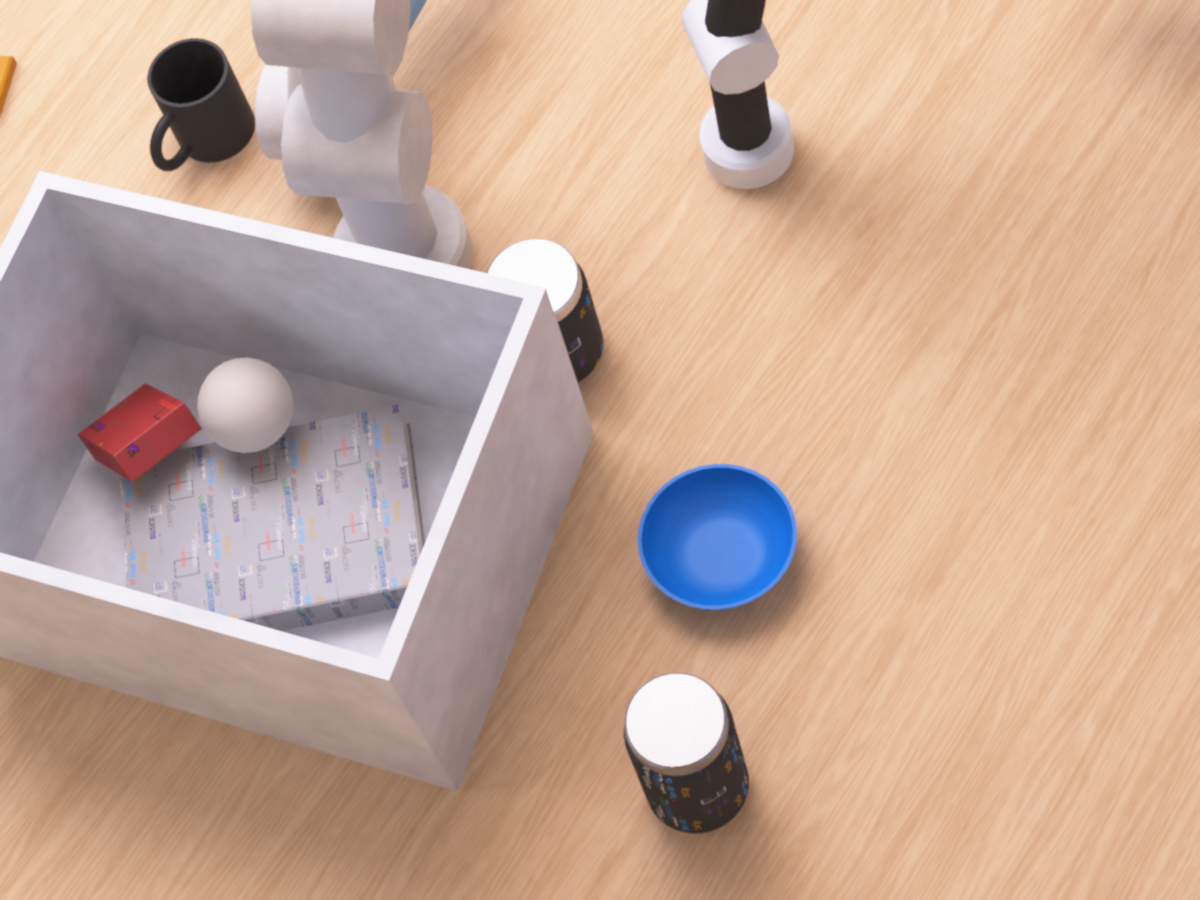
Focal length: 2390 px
[request] Measure the mug located at column 192, row 119 to the book located at column 281, row 524, straight line. Answer in a sentence.
[reply] The mug located at column 192, row 119 and the book located at column 281, row 524 are 0.37 meters apart.
[request] Work out how far the mug located at column 192, row 119 is from the camera's viewpoint. Answer in a sentence.
[reply] Relative to the camera, the mug located at column 192, row 119 sits at a depth of 1.95 meters.
[request] how far away is the ball located at column 245, row 405 from the camera in this shot
Answer in a sentence.
[reply] Along the camera's viewing axis, the ball located at column 245, row 405 is 1.77 meters out.
[request] Answer this for the image: the spot at pixel column 583, row 396 closer to the camera than the jar located at column 686, row 753?
[reply] Nope.
[request] What's the z-distance of the spot at pixel column 979, row 249 from the camera? Answer in a sentence.
[reply] From the lens, the spot at pixel column 979, row 249 is about 1.86 meters away.
[request] What distance is the book located at column 281, row 524 from the camera at? Answer in a sentence.
[reply] The camera is separated from the book located at column 281, row 524 by 1.80 meters.
